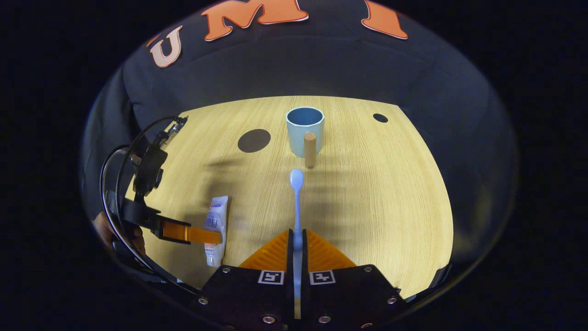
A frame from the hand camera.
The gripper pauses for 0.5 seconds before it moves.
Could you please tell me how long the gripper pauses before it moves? The gripper pauses for 0.5 seconds.
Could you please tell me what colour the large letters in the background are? Orange with pale edges
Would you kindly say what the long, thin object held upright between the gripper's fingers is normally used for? It is normally used for brushing teeth.
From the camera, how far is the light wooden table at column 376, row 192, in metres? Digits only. 0.264
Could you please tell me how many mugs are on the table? There is one mug on the table.
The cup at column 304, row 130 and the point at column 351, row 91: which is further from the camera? point at column 351, row 91
